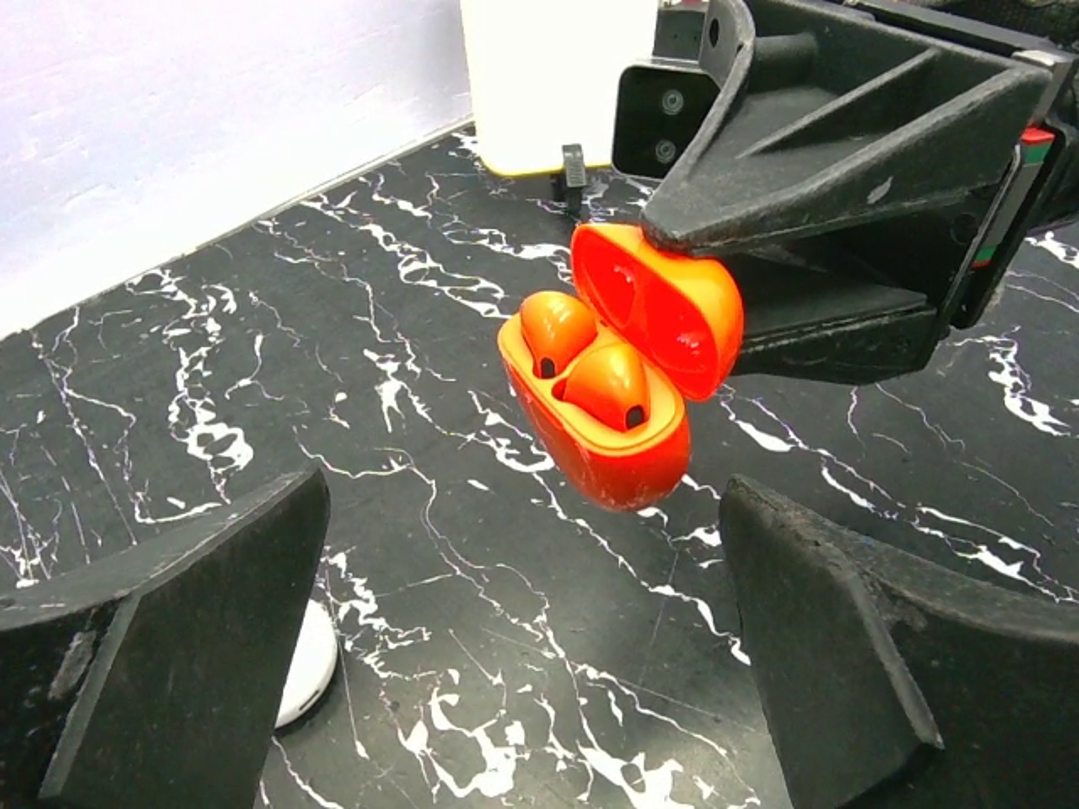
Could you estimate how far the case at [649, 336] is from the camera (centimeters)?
Measured from the camera, the case at [649, 336] is 12.2cm away.
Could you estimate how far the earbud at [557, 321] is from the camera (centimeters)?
Measured from the camera, the earbud at [557, 321] is 12.5cm away.
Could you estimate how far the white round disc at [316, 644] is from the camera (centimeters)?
Measured from the camera, the white round disc at [316, 644] is 23.6cm away.
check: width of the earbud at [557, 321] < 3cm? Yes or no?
Yes.
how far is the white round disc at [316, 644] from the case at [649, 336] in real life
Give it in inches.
The white round disc at [316, 644] lies at a distance from the case at [649, 336] of about 7.1in.
